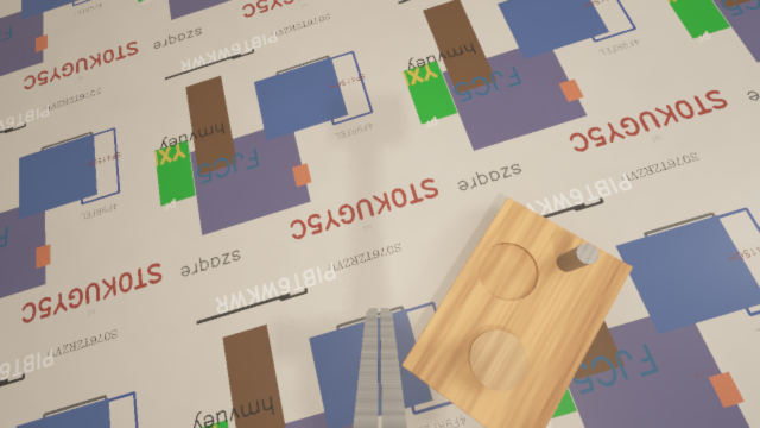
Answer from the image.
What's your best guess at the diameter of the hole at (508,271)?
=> about 3.4cm
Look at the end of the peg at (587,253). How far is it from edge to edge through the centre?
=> about 1.1cm
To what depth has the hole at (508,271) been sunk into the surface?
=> about 0.4cm
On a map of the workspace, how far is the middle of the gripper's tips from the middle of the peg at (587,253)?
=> about 9.8cm
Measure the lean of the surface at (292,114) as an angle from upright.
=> about 90°
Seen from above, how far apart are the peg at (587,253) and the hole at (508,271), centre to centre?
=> about 3.3cm
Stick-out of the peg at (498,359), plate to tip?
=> about 0.7cm
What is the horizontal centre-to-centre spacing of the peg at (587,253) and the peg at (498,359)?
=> about 6.8cm
